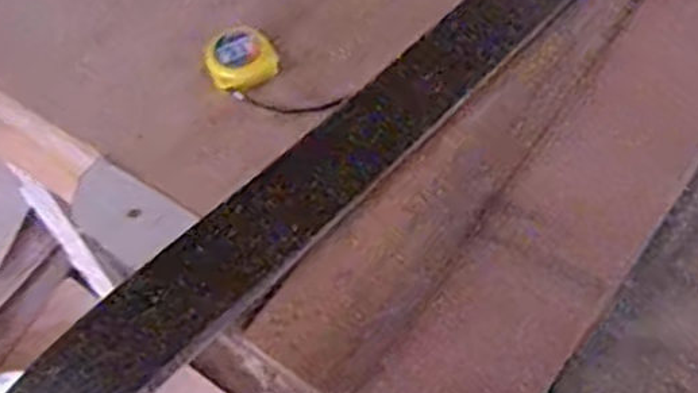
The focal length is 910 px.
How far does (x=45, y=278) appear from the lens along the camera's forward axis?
156.9 centimetres

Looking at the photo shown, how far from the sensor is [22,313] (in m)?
1.558

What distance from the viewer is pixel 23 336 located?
1558mm

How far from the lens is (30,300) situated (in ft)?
5.125

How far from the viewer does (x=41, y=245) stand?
1567mm

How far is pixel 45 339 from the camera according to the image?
155.9cm

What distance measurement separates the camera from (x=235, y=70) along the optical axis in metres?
0.917

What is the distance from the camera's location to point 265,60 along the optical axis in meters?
0.918
